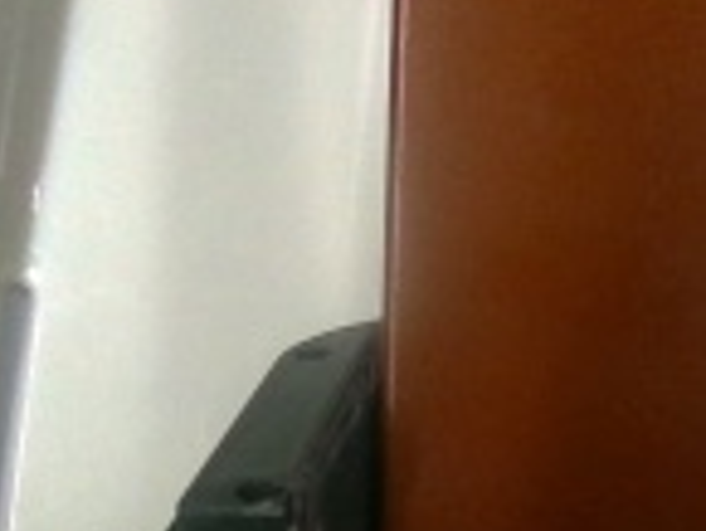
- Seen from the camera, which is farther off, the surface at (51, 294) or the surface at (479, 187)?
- The surface at (51, 294).
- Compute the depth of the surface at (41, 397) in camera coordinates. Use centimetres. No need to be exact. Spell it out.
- Fourteen centimetres.
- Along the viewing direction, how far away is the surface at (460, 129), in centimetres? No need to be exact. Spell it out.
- Eight centimetres.
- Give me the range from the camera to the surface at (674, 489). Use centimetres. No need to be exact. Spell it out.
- Eight centimetres.
